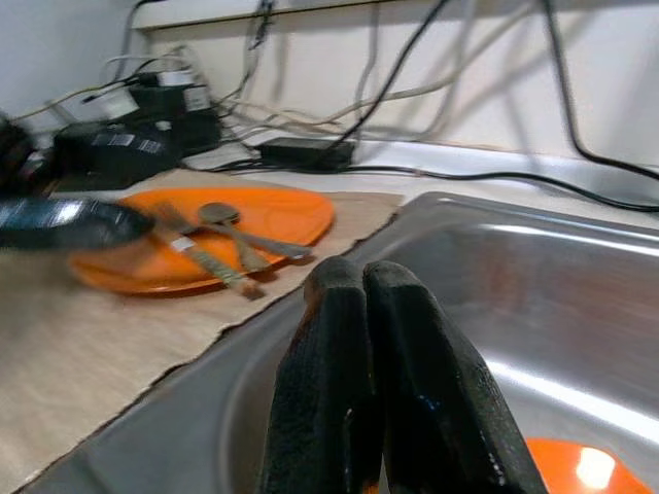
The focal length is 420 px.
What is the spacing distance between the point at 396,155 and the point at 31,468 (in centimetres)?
47.2

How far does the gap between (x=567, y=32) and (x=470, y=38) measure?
0.092 m

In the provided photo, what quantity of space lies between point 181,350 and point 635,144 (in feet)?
1.418

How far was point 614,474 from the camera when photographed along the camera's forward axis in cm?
27.7

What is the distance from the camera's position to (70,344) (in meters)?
0.245

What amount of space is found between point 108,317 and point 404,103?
1.325ft

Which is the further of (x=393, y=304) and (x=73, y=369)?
(x=73, y=369)

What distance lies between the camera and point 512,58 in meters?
0.423

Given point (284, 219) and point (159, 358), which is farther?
point (284, 219)

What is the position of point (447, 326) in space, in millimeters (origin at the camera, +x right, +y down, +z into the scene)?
(21, 15, 71)

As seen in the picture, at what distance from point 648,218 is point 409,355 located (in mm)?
412

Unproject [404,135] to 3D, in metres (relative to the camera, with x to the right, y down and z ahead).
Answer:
(0.101, -0.137, 0.531)

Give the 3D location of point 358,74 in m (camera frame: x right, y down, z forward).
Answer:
(0.043, -0.214, 0.530)

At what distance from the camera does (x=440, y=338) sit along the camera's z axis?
0.221 feet

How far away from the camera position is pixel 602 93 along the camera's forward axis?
38.6 centimetres

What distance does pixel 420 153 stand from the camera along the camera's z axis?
518 millimetres

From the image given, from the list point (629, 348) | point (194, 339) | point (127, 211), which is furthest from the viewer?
point (629, 348)

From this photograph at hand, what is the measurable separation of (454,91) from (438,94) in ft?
0.065

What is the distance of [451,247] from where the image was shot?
386 millimetres

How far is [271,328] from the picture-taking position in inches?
10.08

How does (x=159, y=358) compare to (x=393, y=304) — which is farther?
(x=159, y=358)

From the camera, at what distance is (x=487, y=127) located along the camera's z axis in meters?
0.465

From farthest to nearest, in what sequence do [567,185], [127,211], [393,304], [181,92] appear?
[181,92], [567,185], [127,211], [393,304]
